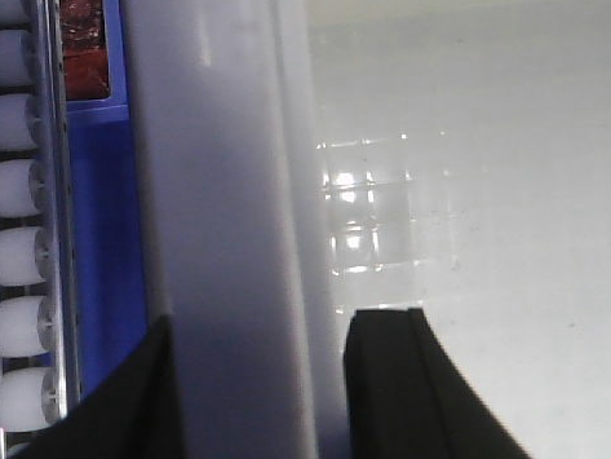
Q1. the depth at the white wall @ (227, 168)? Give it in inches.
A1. About 3.2 inches.

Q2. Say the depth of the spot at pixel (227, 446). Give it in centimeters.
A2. About 8.0 centimeters.

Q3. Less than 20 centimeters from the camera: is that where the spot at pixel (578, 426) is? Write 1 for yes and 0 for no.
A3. 0

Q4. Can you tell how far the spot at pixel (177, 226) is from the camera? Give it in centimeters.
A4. About 8.1 centimeters.

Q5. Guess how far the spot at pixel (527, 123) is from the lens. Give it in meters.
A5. About 0.277 meters.

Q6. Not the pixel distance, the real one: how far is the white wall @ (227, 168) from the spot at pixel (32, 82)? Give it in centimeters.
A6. About 29.9 centimeters.

